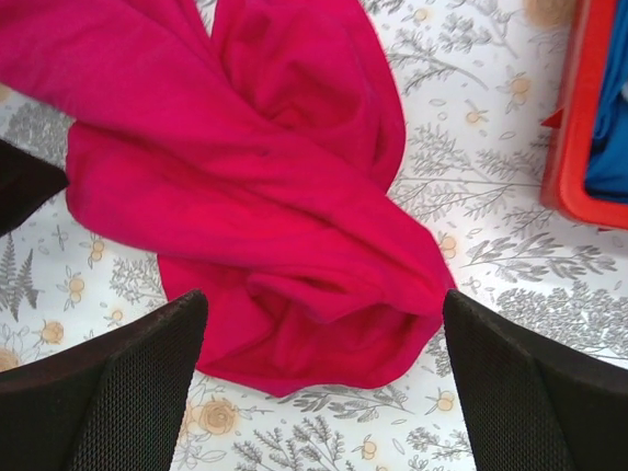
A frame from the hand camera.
[request] Is point (392, 148) set back farther from the camera than point (365, 306)? Reply YES or NO.
[reply] YES
[request] What depth does the camera see point (525, 225) at? Use inches. Tell me briefly.
[reply] That's 12.4 in.
[request] What's the spatial distance between point (392, 148) and point (525, 225)? Use inches. Tell me briefly.
[reply] Best guess: 4.5 in.
[request] For this image, determine the depth of point (335, 214). Use inches. Tell me briefly.
[reply] Close to 11.4 in.
[request] What distance is point (379, 398) from the camera at? Use inches. Tell me briefly.
[reply] Point (379, 398) sits about 12.7 in away.
[request] quick q: point (438, 456) under 5.8 in from the cam? Reply YES or NO.
[reply] NO
[request] What's the camera's distance to point (593, 250)? Use inches. Tell me briefly.
[reply] Close to 12.2 in.
